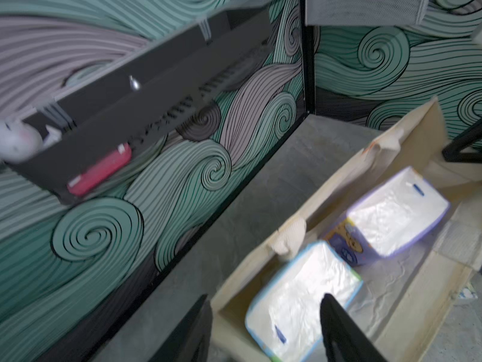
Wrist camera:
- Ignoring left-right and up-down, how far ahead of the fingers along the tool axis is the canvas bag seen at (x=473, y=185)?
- 133 mm
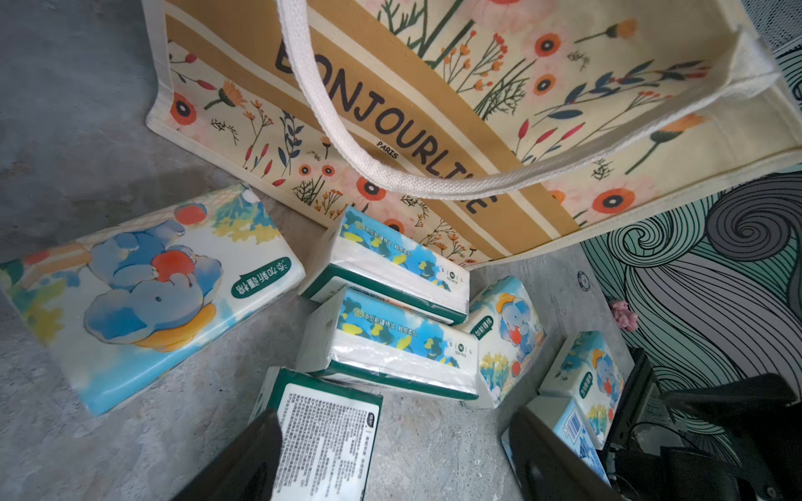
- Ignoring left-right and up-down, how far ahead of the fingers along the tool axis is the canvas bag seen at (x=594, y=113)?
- 138 mm
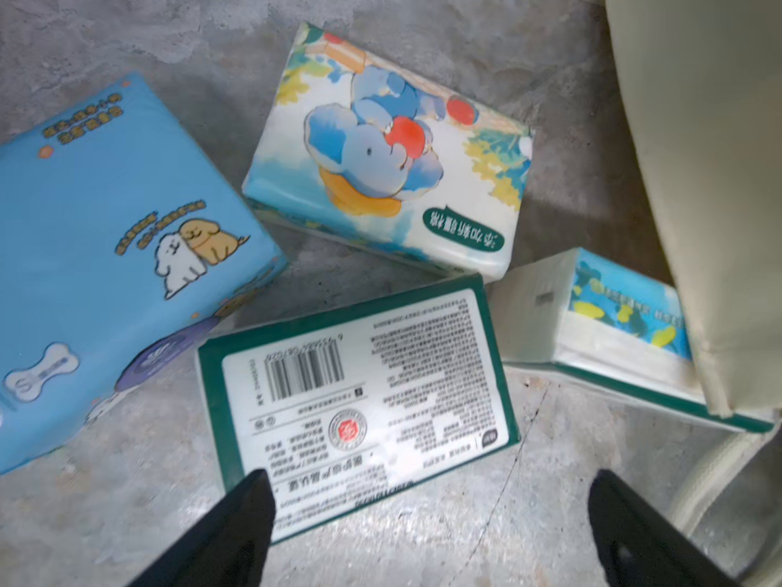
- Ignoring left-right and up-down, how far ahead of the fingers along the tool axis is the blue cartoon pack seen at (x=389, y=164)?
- 125 mm
